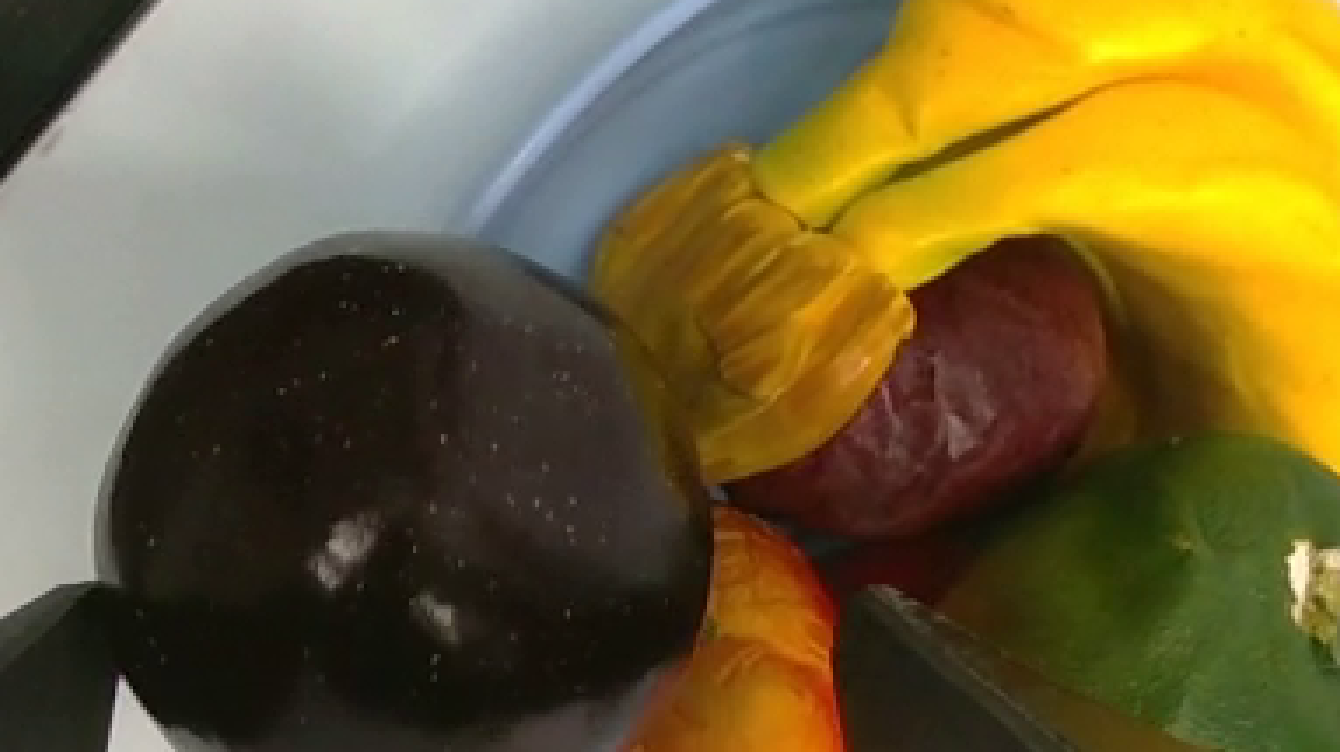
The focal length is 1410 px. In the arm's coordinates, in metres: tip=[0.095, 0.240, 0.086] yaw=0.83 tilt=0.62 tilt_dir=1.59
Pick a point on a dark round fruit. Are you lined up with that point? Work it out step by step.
Dark round fruit: pixel (404, 522)
Spot straight below the gripper: (474, 598)
Gap right in the picture ≈ -0.015 m
Gap up in the picture ≈ 0.024 m
Picture right, in the arm's axes = (cos(yaw), sin(yaw)) = (cos(0.83), sin(0.83)) = (0.675, 0.738)
Picture up, in the arm's axes = (-sin(yaw), cos(yaw)) = (-0.738, 0.675)
Move = gap right * picture right + gap up * picture up = -0.015 * (0.675, 0.738) + 0.024 * (-0.738, 0.675) = (-0.028, 0.005) m
Target = tip + move = (0.095, 0.240) + (-0.028, 0.005) = (0.067, 0.245) m
Length of the move = sqrt((-0.028)^2 + 0.005^2) = 0.028 m
Lined up (within 0.02 m)? 0.028 >= 0.02, so no
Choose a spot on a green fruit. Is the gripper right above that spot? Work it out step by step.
Green fruit: pixel (1212, 585)
Spot straight below the gripper: (474, 598)
Gap right in the picture ≈ 0.082 m
Gap up in the picture ≈ -0.007 m
Picture right, in the arm's axes = (cos(yaw), sin(yaw)) = (cos(0.83), sin(0.83)) = (0.675, 0.738)
Picture up, in the arm's axes = (-sin(yaw), cos(yaw)) = (-0.738, 0.675)
Move = gap right * picture right + gap up * picture up = 0.082 * (0.675, 0.738) + (-0.007) * (-0.738, 0.675) = (0.061, 0.056) m
Target = tip + move = (0.095, 0.240) + (0.061, 0.056) = (0.156, 0.296) m
Length of the move = sqrt(0.061^2 + 0.056^2) = 0.083 m
Lined up (within 0.02 m)? 0.083 >= 0.02, so no
